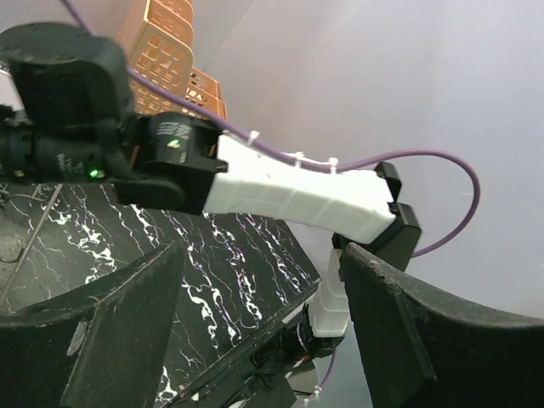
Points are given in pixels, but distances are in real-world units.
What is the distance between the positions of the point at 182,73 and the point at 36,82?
360 millimetres

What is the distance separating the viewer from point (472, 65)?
2.091ft

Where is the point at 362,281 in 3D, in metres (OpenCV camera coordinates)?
(0.035, 0.027, 0.119)

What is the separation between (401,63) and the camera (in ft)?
2.339

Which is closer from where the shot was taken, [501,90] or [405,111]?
[501,90]

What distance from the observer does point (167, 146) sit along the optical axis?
25.6 cm

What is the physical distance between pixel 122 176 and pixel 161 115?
66 millimetres

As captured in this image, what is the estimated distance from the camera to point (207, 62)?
1.039m

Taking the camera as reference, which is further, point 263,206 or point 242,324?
point 242,324

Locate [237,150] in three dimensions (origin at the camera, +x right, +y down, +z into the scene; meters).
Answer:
(-0.024, -0.047, 0.284)

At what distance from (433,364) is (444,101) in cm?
73.3

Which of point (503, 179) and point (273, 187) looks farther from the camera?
point (503, 179)

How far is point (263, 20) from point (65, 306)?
0.983m

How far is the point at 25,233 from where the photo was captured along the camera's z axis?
1.535 ft

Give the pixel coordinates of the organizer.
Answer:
(171, 35)

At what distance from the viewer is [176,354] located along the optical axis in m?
0.517

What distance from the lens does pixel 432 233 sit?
0.724 meters

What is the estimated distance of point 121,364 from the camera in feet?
0.288
